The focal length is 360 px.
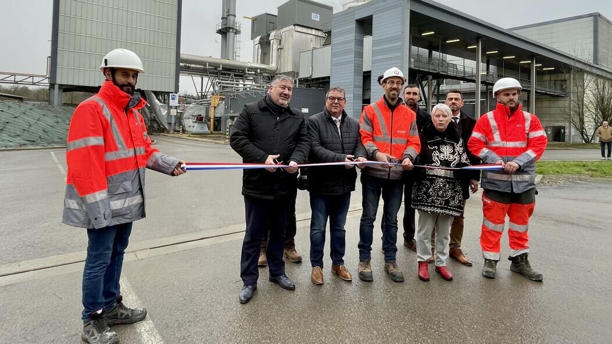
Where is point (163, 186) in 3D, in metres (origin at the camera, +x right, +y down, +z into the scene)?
(-3.60, 0.37, 9.09)

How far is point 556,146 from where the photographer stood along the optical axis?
31.5 metres

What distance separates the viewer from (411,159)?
152 inches

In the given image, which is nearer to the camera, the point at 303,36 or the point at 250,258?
the point at 250,258

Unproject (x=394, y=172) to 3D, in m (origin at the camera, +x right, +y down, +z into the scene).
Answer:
(0.95, 0.01, 3.87)

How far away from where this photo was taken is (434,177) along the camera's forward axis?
3975 mm

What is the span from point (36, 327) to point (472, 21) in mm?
31763

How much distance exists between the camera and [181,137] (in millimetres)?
36094

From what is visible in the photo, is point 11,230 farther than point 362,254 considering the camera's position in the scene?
Yes

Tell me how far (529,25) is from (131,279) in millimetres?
58116

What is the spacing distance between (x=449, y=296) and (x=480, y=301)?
0.26m

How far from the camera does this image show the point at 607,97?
3012 centimetres

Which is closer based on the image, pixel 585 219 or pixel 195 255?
pixel 195 255

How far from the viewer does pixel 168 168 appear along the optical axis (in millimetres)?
3023

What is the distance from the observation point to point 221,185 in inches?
374

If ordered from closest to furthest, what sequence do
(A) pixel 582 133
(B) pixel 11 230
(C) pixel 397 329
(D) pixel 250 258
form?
(C) pixel 397 329
(D) pixel 250 258
(B) pixel 11 230
(A) pixel 582 133

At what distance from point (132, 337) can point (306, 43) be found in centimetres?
4489

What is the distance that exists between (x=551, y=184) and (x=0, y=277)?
12103 millimetres

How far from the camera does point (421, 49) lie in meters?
33.7

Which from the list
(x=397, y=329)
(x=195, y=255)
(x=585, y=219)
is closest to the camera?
(x=397, y=329)

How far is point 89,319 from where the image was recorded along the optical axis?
8.67 feet

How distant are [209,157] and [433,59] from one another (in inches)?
954

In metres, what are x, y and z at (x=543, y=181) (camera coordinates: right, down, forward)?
(7.00, 0.28, 10.62)
